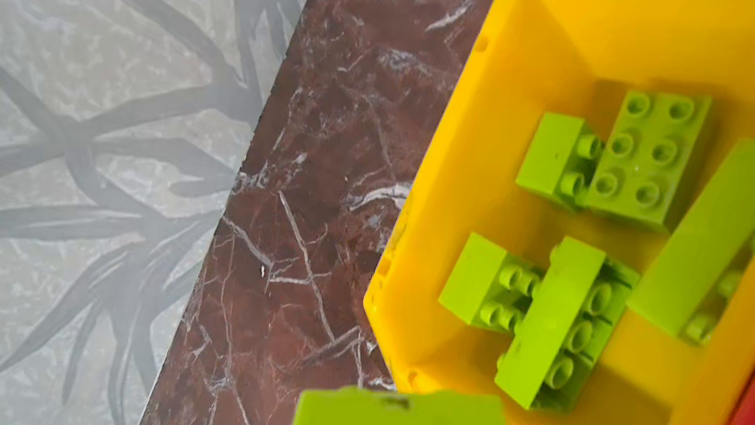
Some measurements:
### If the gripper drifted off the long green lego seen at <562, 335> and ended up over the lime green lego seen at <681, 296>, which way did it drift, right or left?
Right

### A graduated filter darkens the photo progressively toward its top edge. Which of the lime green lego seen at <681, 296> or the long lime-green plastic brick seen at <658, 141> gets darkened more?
The long lime-green plastic brick

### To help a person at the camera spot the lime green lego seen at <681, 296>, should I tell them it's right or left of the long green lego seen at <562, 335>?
Right

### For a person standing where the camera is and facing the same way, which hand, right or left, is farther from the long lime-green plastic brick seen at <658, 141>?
Left

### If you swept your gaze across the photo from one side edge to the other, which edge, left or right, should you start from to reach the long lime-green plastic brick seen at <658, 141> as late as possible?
Left

